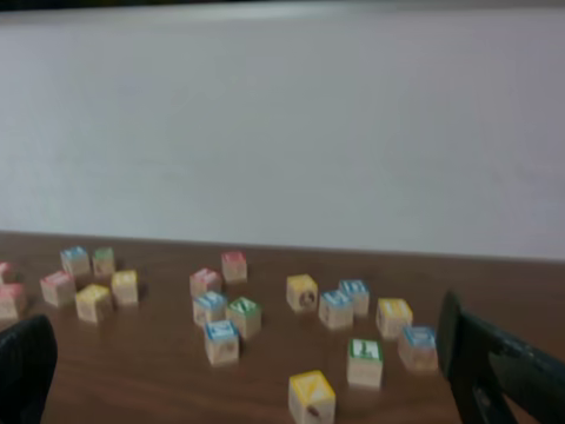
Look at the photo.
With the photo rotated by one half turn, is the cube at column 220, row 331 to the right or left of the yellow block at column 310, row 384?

Right.

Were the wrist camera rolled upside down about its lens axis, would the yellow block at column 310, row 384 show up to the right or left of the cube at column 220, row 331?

Left.

